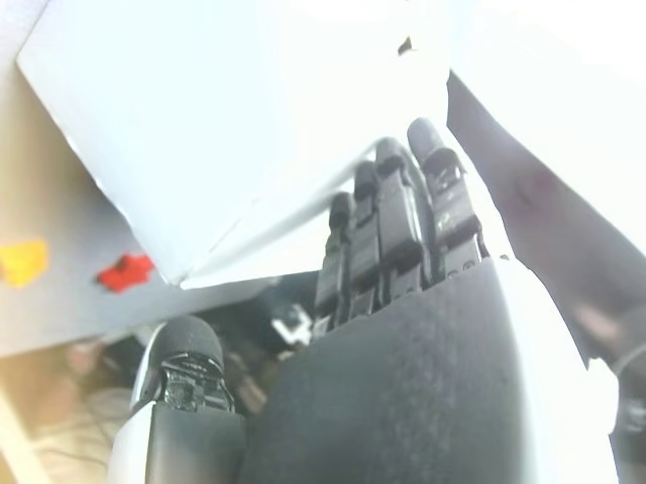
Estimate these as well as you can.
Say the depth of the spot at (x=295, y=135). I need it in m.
The camera is 0.118 meters from the spot at (x=295, y=135).
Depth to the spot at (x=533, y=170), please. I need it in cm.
Maybe 42.3 centimeters.
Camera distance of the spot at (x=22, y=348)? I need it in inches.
It's about 15.3 inches away.
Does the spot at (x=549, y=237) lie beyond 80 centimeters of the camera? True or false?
False.
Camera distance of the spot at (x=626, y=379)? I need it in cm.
It's roughly 37.3 centimeters from the lens.
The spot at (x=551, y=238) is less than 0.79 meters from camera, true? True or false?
True.
